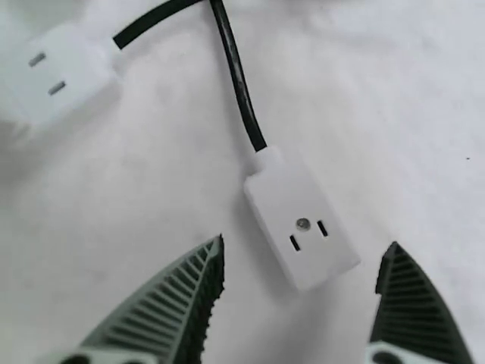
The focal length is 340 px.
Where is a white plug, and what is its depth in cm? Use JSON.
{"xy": [298, 221], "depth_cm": 13.5}
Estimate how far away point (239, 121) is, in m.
0.15
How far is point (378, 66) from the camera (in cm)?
14.8
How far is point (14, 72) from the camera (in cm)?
14.5
